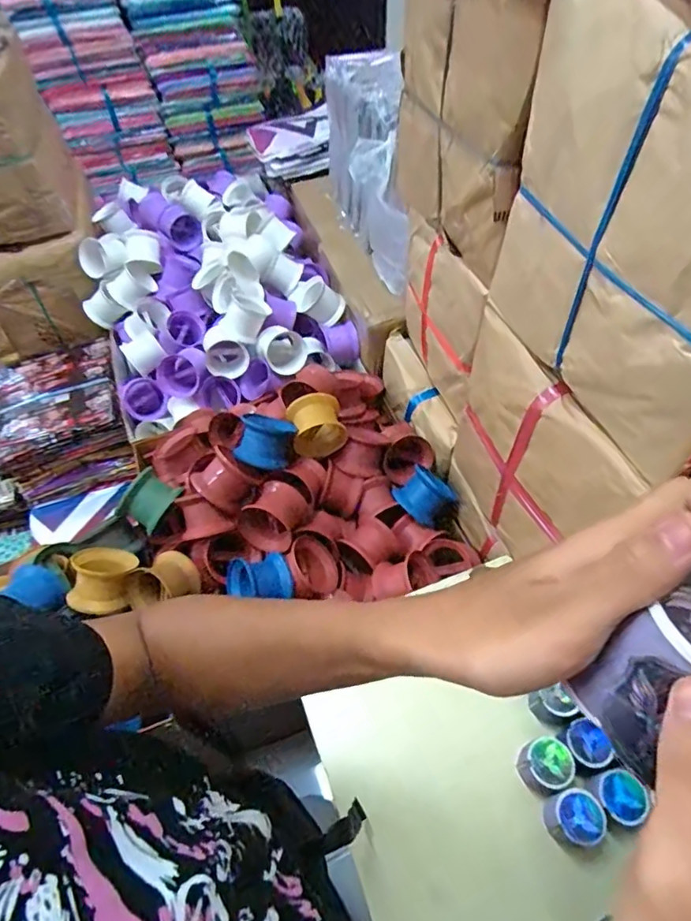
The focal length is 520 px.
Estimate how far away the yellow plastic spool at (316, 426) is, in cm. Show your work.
Opposite edges: (308, 393), (325, 457)
Real span ≈ 13.3 cm
Span in pixels = √((325 - 308)² + (457 - 393)²) = 66 px
Depth = focal length · real span / span in pixels = 520 · 13.3 / 66 = 104.8 cm
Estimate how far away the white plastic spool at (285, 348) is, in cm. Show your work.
Opposite edges: (256, 351), (307, 351)
Real span ≈ 12.8 cm
Span in pixels = 307 - 256 = 51 px
Depth = focal length · real span / span in pixels = 520 · 12.8 / 51 = 130.5 cm
